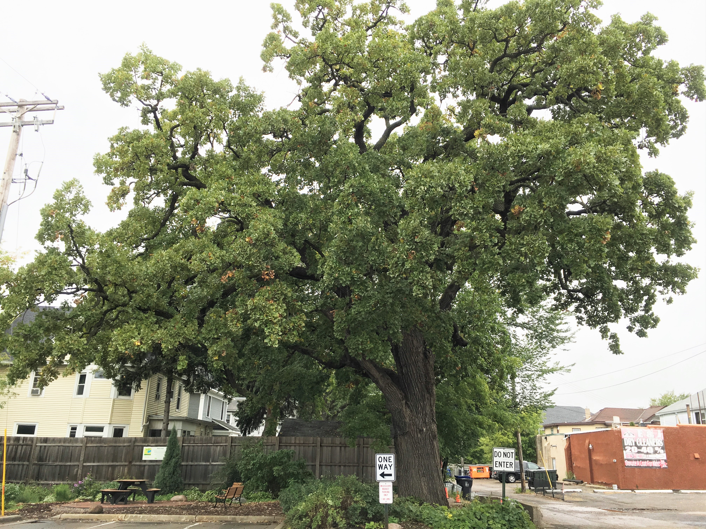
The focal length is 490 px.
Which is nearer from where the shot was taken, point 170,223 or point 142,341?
point 142,341

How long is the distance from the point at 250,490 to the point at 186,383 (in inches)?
387

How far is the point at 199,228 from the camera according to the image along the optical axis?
11555 mm

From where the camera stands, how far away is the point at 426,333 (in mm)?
12664

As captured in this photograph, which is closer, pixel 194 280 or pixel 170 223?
pixel 194 280

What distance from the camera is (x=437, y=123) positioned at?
41.3 ft

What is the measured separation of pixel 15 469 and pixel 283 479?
37.4 feet

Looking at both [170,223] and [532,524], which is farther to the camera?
[170,223]

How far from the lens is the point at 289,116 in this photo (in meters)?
13.3

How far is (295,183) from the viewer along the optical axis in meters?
13.5

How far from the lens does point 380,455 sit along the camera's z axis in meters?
9.16

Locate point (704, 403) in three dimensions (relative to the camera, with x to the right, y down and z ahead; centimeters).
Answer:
(2625, 1038, 3678)

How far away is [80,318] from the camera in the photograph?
1192 cm

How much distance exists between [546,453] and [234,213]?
30987 millimetres

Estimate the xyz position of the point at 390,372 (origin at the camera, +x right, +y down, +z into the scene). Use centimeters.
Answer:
(104, 296, 1352)

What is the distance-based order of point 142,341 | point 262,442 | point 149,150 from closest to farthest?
point 142,341 < point 149,150 < point 262,442

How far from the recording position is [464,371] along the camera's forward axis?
1480 centimetres

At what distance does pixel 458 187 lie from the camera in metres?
9.76

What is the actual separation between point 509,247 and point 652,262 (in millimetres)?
4114

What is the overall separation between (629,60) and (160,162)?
12263 millimetres

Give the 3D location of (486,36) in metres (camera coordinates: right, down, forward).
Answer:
(3.28, -5.61, 12.12)

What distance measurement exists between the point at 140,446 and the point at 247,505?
7065mm

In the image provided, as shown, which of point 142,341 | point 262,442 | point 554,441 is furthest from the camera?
point 554,441
